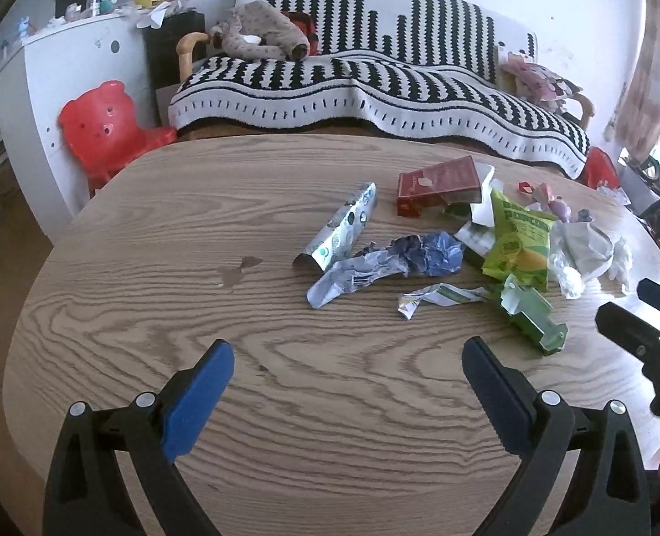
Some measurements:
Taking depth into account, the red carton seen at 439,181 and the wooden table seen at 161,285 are 286 mm apart.
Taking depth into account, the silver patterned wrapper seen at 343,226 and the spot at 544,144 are 1029 mm apart.
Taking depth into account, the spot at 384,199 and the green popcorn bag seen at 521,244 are 160 mm apart.
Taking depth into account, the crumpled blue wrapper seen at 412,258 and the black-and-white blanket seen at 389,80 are 771 mm apart.
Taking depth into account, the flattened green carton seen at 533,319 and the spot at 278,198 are 279 mm apart.
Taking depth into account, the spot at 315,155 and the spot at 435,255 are 244 mm apart.
